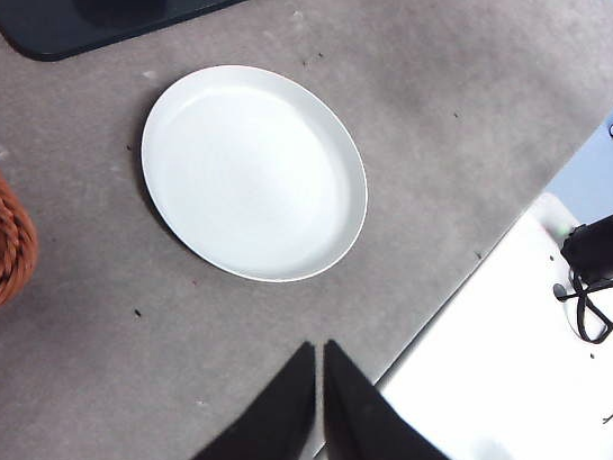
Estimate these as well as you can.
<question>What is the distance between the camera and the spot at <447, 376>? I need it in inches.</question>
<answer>16.9 in.</answer>
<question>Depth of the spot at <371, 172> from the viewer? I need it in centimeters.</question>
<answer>47.5 cm.</answer>
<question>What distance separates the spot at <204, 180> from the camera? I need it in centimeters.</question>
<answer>39.2 cm.</answer>
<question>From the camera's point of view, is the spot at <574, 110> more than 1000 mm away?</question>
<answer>No.</answer>
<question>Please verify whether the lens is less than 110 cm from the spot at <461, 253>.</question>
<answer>Yes.</answer>
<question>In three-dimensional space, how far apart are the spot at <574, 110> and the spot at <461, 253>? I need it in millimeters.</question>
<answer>325 mm.</answer>
